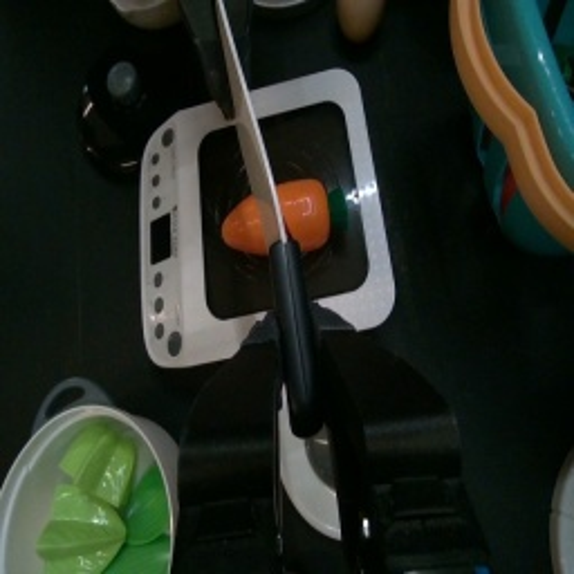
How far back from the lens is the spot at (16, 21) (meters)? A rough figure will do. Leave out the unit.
0.40

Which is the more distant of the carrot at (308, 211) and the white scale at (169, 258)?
white scale

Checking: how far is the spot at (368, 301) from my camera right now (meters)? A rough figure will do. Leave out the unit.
0.24

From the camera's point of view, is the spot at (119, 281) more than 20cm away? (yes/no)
Yes.

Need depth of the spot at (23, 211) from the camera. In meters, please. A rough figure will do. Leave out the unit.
0.34

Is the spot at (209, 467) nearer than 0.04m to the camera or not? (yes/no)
No.

